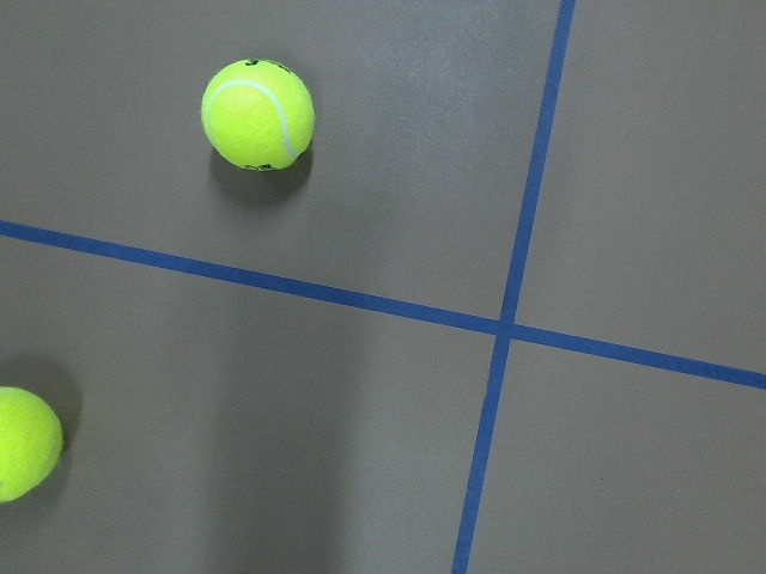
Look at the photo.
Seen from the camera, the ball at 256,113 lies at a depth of 320 millimeters.
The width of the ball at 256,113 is 67 millimeters.
